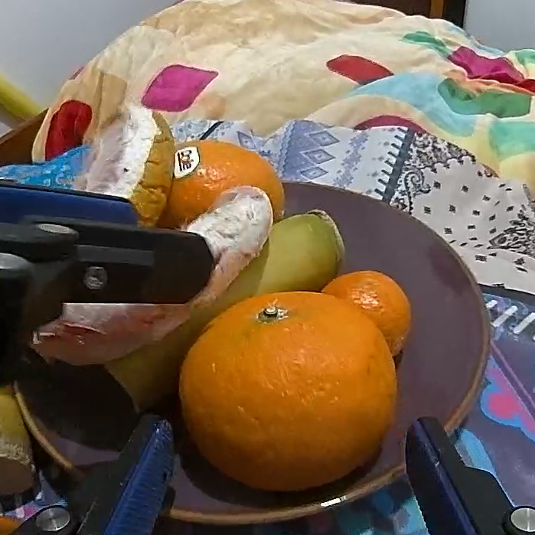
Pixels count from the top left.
In order to be centred horizontally, the brown plate at 76,411 would have to be shifted to the right.
Carrying the brown plate at 76,411 to the large orange at 289,383 means a horizontal move to the right in the frame.
To place the brown plate at 76,411 at the long yellow-green fruit at 301,256, the robot would have to move it horizontally to the right in the image.
For the long yellow-green fruit at 301,256 versus the large orange at 289,383 in the camera frame, the vertical direction is up.
the depth move for the long yellow-green fruit at 301,256 to reach the large orange at 289,383, relative to the camera, is closer
In this shot, the vertical image direction of the brown plate at 76,411 with respect to the long yellow-green fruit at 301,256 is down.
